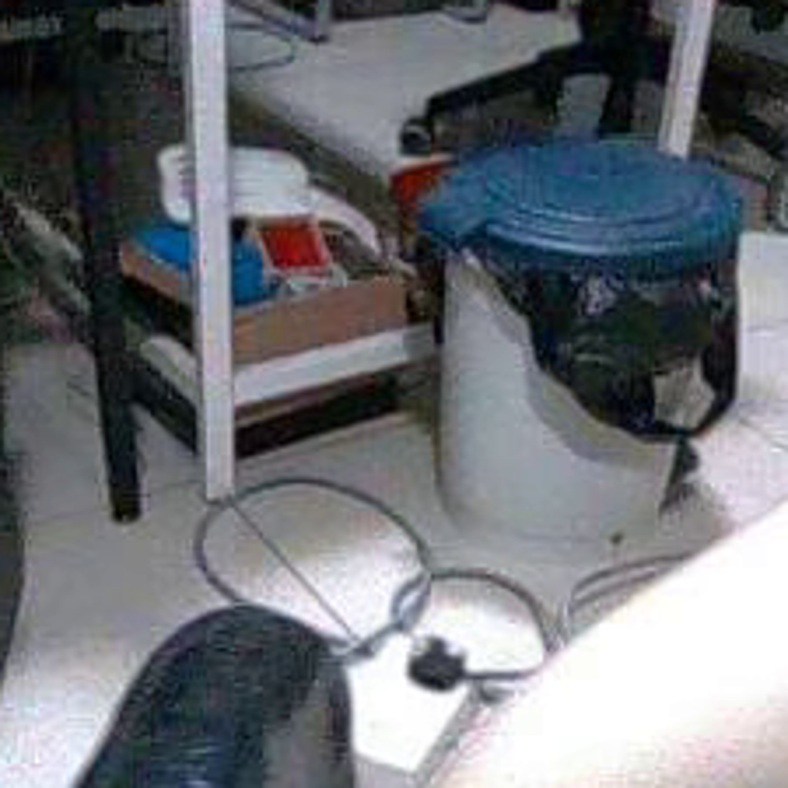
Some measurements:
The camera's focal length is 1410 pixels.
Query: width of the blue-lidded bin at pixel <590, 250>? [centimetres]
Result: ~23.6 cm
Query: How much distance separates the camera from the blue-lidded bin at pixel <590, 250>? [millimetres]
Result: ~1064 mm
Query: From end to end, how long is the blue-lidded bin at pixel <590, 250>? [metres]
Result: ~0.331 m
